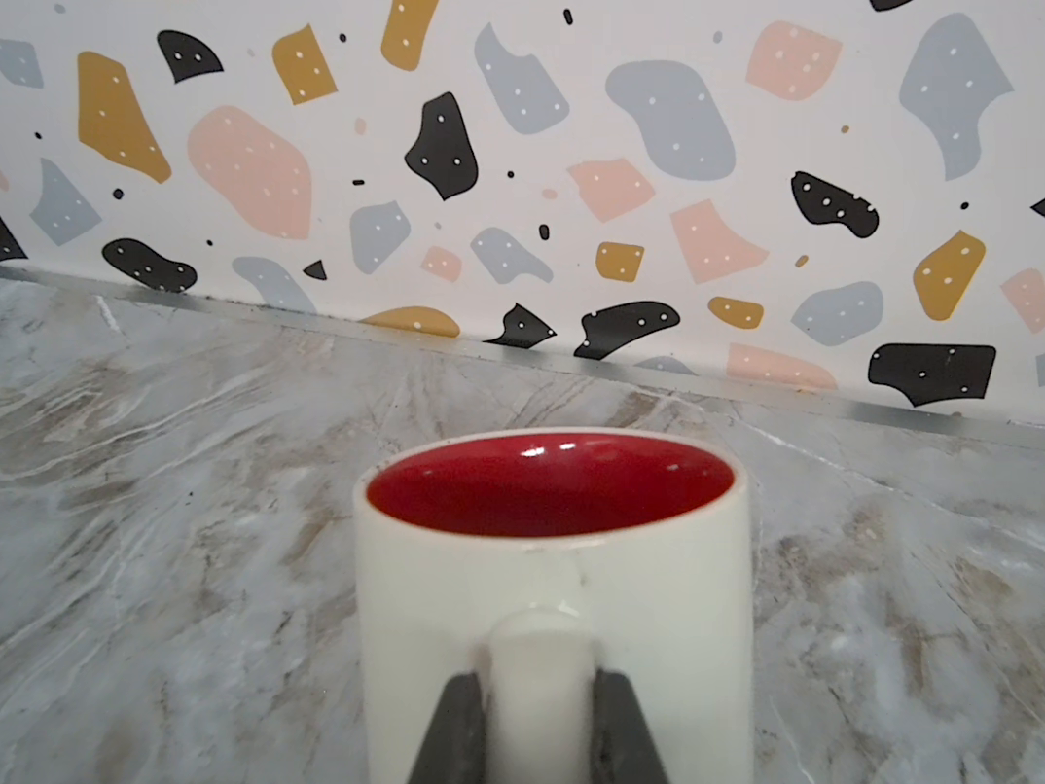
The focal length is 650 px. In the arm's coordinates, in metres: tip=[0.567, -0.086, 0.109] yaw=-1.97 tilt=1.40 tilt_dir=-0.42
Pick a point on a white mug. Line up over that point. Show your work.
White mug: at (553, 572)
Spot straight below the gripper: (550, 711)
Error right in the picture ≈ -0.001 m
Error up in the picture ≈ 0.010 m
Picture right, in the arm's axes = (cos(yaw), sin(yaw)) = (cos(-1.97), sin(-1.97)) = (-0.389, -0.921)
Picture up, in the arm's axes = (-sin(yaw), cos(yaw)) = (0.921, -0.389)
Move = error right * picture right + error up * picture up = -0.001 * (-0.389, -0.921) + 0.010 * (0.921, -0.389) = (0.010, -0.003) m
New position = tip + move = (0.567, -0.086) + (0.010, -0.003) = (0.577, -0.089) m
Distance to move = sqrt(0.010^2 + (-0.003)^2) = 0.010 m
Lined up before the move (within 0.02 m)? 0.010 < 0.02, so yes
